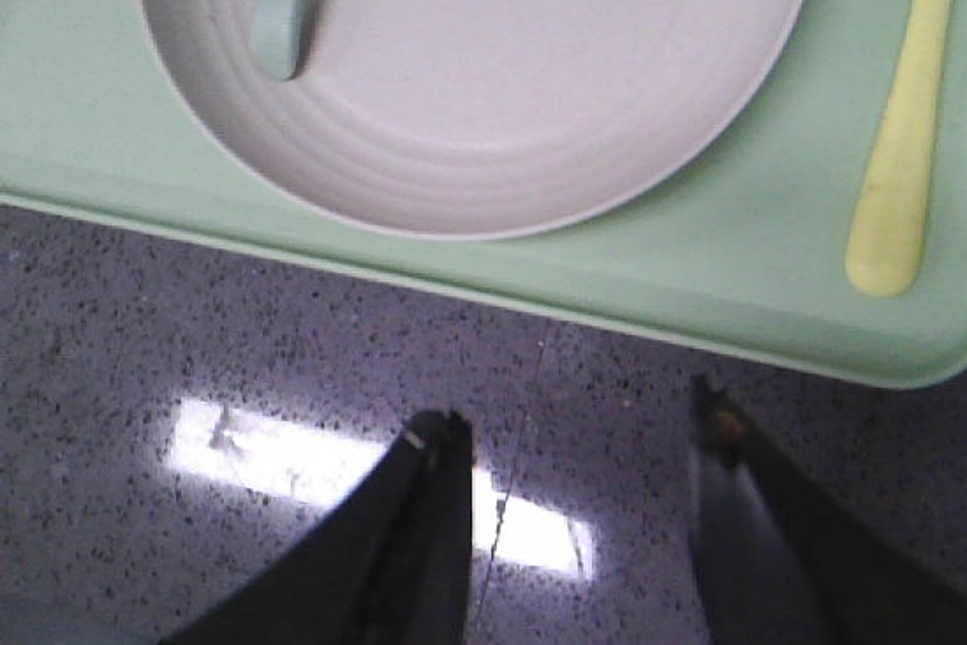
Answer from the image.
Input: remaining end effector advance to the off-white plate at <557, 6>?
[a] 0.083 m
[b] 0.134 m
[c] 0.051 m
[d] 0.217 m
Output: [d] 0.217 m
Input: remaining end effector advance to the light-green tray at <723, 261>?
[a] 0.244 m
[b] 0.081 m
[c] 0.117 m
[d] 0.169 m
Output: [d] 0.169 m
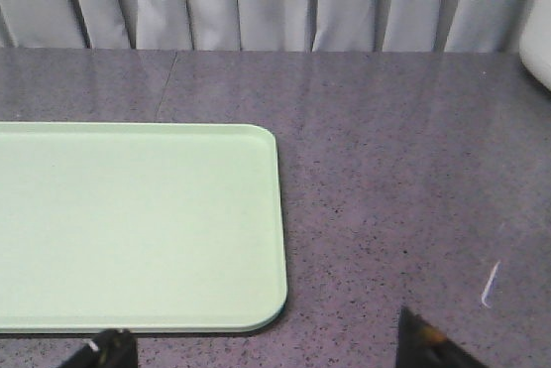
Input: remaining end effector advance to the light-green tray at <79, 227>?
[a] 0.491 m
[b] 0.280 m
Output: [b] 0.280 m
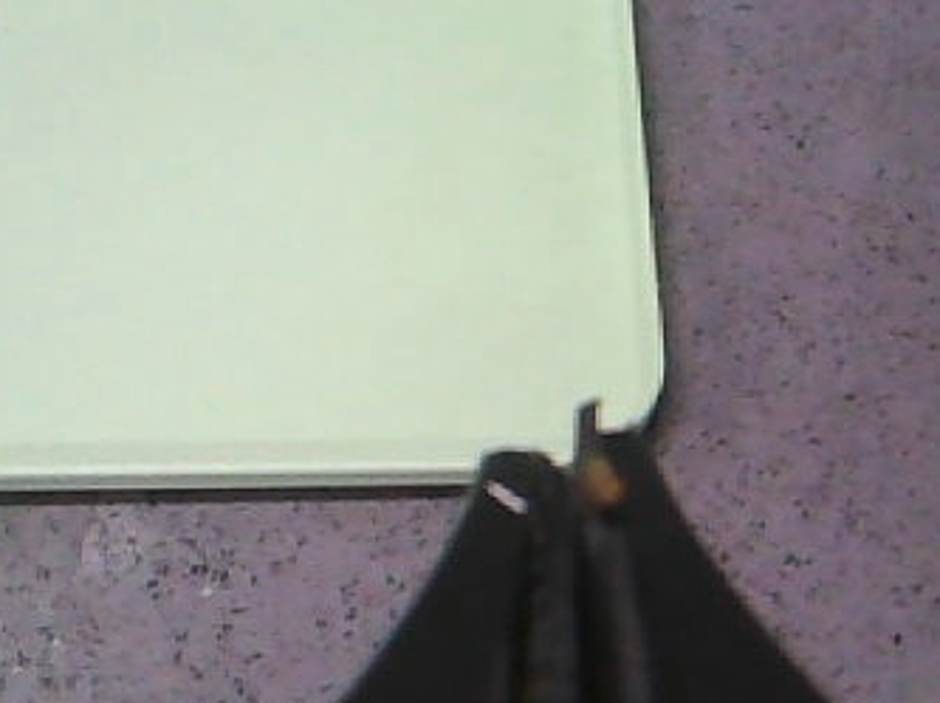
Input: remaining end effector advance to the light-green tray at <32, 201>?
[a] 0.284 m
[b] 0.597 m
[c] 0.135 m
[d] 0.064 m
Output: [a] 0.284 m
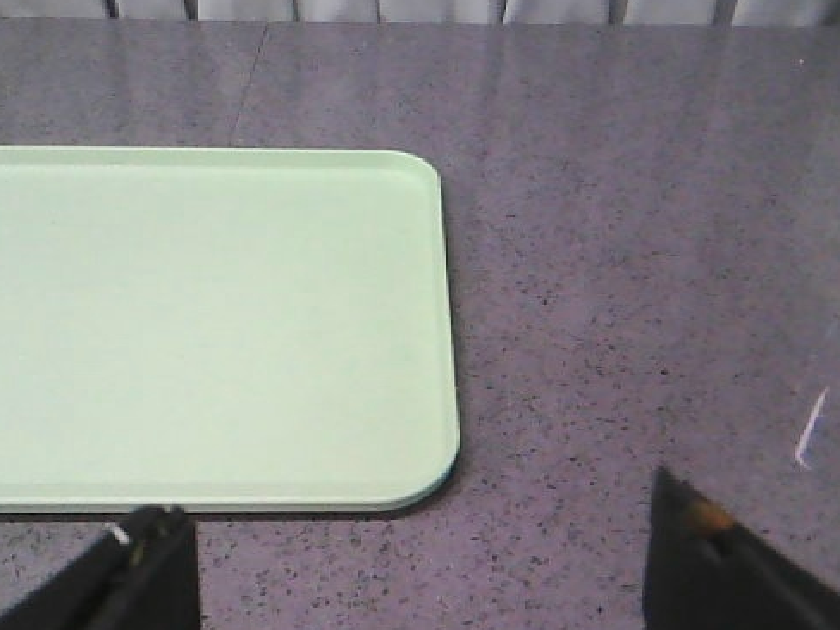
Input: remaining end effector advance to the light-green tray at <107, 329>?
[a] 0.574 m
[b] 0.280 m
Output: [b] 0.280 m
